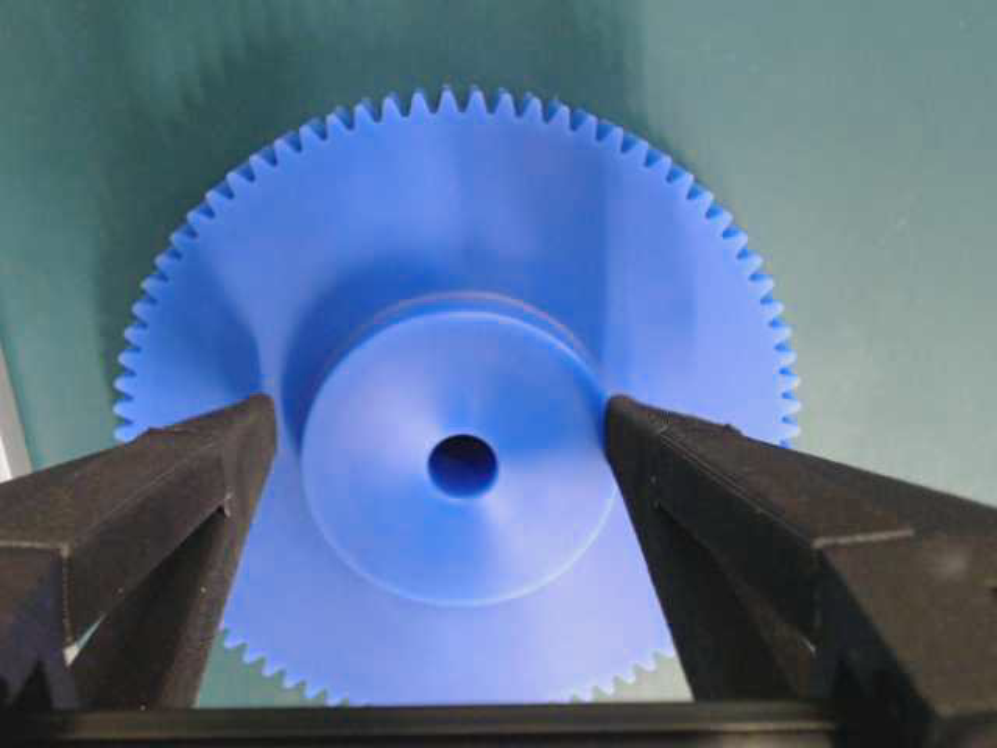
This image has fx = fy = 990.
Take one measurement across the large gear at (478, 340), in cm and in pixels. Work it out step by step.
True size ~ 11.9 cm
Edge pixels: (285, 680), (603, 122)
Size in the image = sqrt((603 - 285)**2 + (680 - 122)**2) = 642 px
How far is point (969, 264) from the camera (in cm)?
18.2
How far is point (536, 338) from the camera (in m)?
0.163
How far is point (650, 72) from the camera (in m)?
0.169
